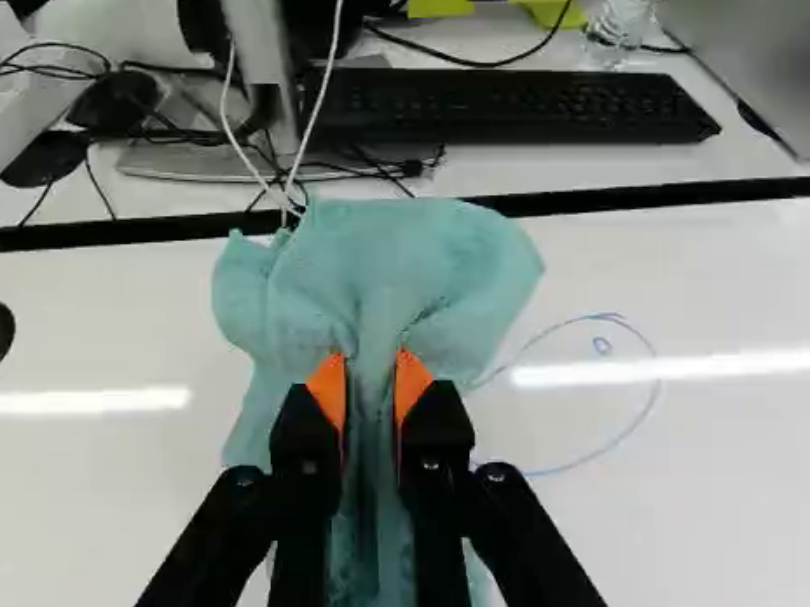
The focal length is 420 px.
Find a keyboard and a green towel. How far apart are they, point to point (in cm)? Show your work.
Keyboard: at (372, 103), depth ≈ 43.7 cm
Green towel: at (306, 283), depth ≈ 19.2 cm
Difference in the image plane ≈ 20.0 cm
Depth difference = 43.7 − 19.2 = 24.5 cm
Straight-line distance = √(difference in the image plane² + depth difference²) = √(20.0² + 24.5²) = 31.6 cm
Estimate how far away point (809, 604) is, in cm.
24.3
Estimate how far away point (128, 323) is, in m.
0.34
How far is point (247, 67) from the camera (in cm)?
34.1
